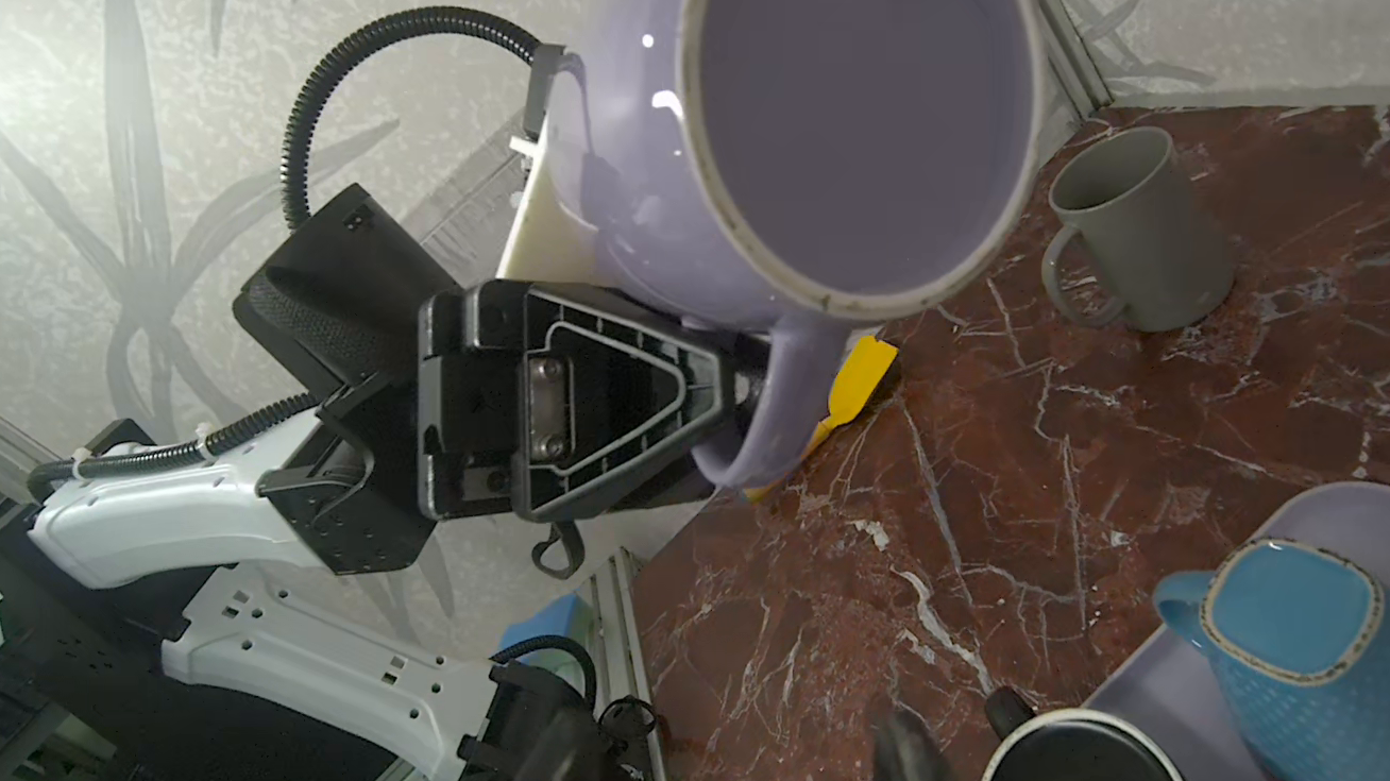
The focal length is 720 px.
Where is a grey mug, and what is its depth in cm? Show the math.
Position in the image: (1115, 165)
Endpoints: (1077, 156), (1171, 330)
Span in pixels = sqrt((1171 - 1077)^2 + (330 - 156)^2) = 198 px
Real span: about 13.4 cm
Distance = focal length * real span / span in pixels = 720 * 13.4 / 198 = 48.7 cm
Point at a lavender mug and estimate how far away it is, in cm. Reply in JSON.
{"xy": [796, 99], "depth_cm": 11.7}
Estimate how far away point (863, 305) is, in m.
0.124
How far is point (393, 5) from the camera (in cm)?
65.2
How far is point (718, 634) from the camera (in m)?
0.624
